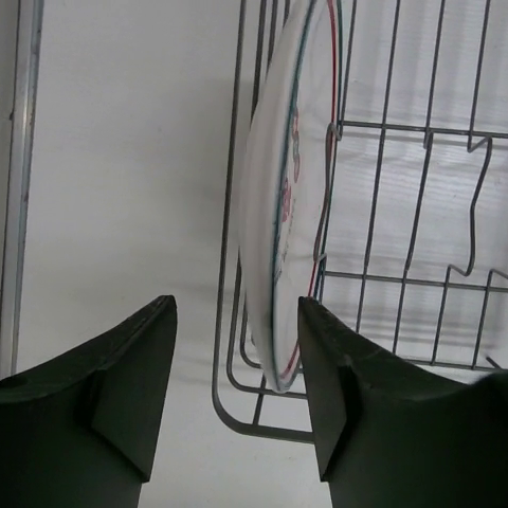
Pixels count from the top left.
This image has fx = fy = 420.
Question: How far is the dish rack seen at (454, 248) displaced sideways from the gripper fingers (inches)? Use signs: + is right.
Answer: 6.5

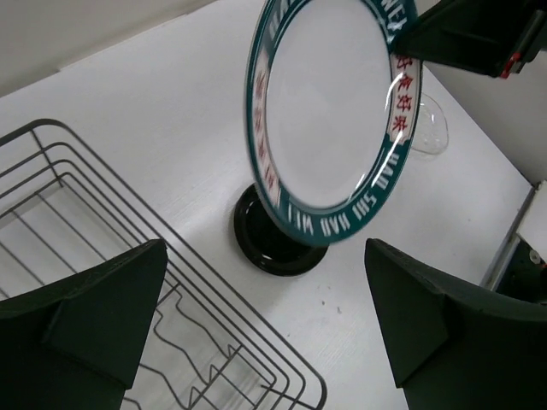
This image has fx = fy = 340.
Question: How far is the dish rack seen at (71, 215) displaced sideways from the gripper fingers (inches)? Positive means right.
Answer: -9.6

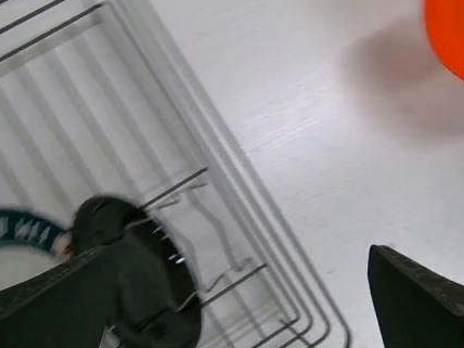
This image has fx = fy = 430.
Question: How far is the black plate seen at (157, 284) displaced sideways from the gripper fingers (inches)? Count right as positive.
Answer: -3.0

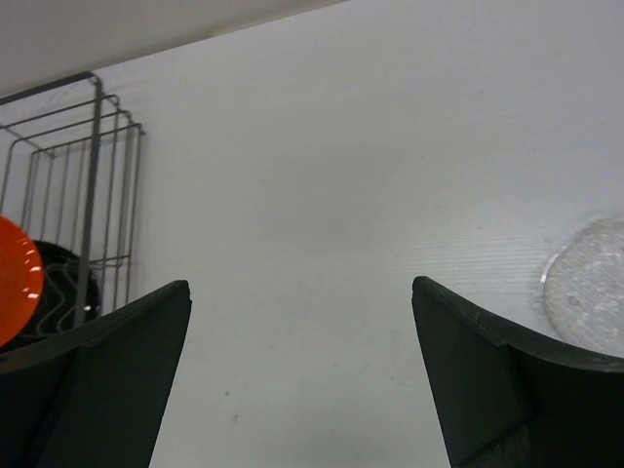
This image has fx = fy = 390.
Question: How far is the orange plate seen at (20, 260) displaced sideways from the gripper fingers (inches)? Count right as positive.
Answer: -12.5

